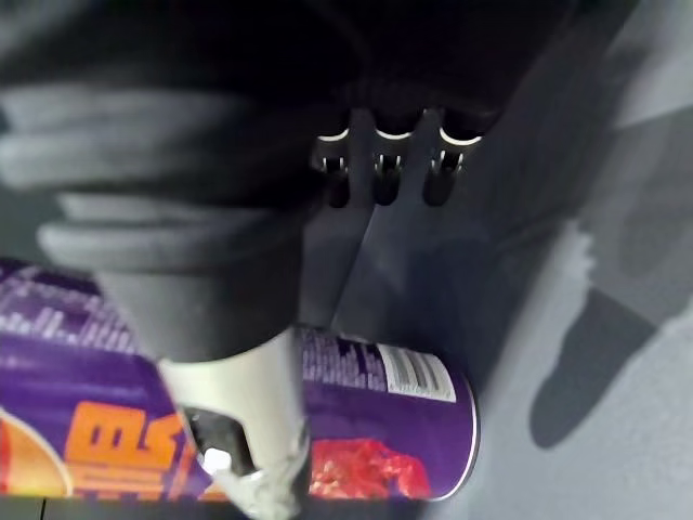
Is it the case that point column 636, row 250 is closer to the camera than point column 76, row 237? no
Is it the case that point column 626, row 160 is closer to the camera than point column 68, row 144? no
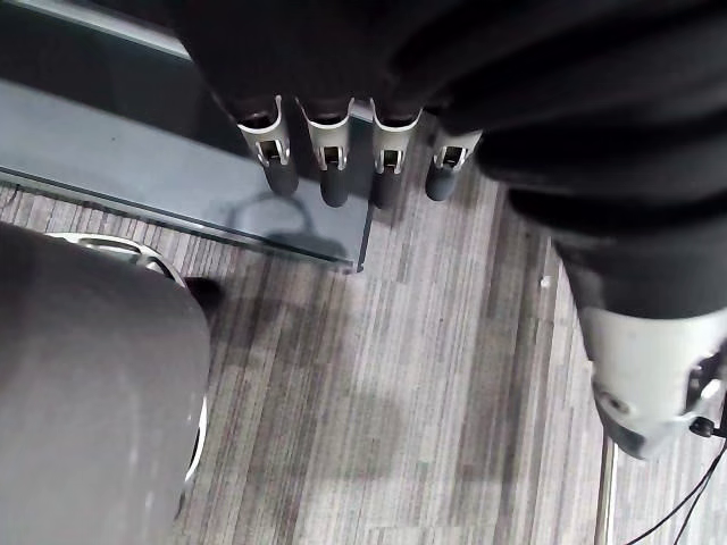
Is it the case that the grey carpet floor at column 432, row 376 is closer to the camera than point column 425, row 78? no
Is it the case that point column 250, row 128 is closer to the camera than point column 124, row 414? yes
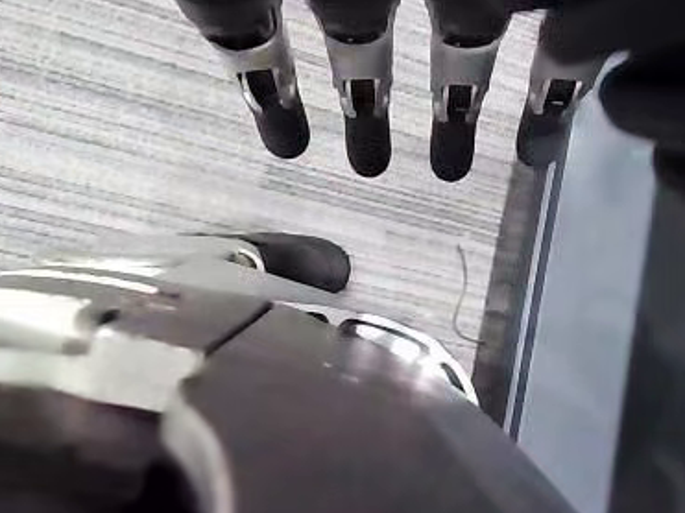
Is it the case that point column 381, row 98 is closer to the camera than point column 172, row 135? yes
Is it the case that point column 418, row 495 is closer to the camera than the striped floor at column 30, row 83? yes
